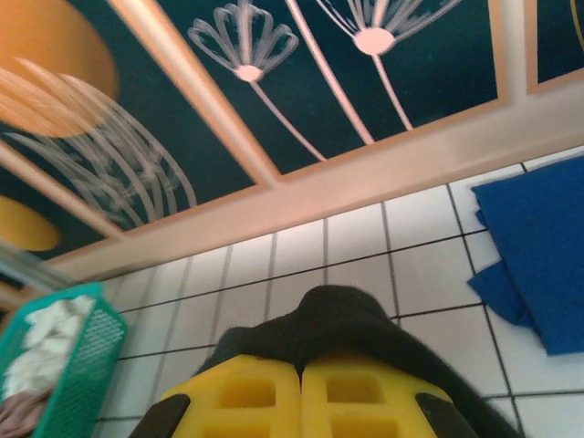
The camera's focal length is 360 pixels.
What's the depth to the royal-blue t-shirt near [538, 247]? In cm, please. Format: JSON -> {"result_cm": 40}
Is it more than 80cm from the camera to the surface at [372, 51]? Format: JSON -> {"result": false}
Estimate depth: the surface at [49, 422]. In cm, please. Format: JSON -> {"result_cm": 50}
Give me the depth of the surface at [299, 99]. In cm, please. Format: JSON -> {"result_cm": 46}
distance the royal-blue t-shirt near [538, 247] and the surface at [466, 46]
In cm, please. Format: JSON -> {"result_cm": 24}
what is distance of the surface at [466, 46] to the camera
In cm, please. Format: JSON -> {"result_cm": 40}
